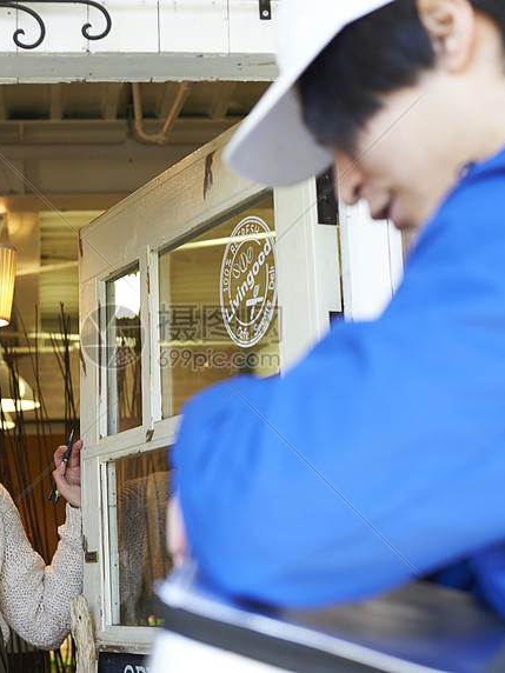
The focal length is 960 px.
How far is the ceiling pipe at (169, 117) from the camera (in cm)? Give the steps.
Edge pixels: (139, 83), (139, 141)
True span ≈ 24.9 cm
Span in the image = 141 - 83 = 58 px
Distance = focal length * true span / span in the image = 960 * 24.9 / 58 = 412.1 cm
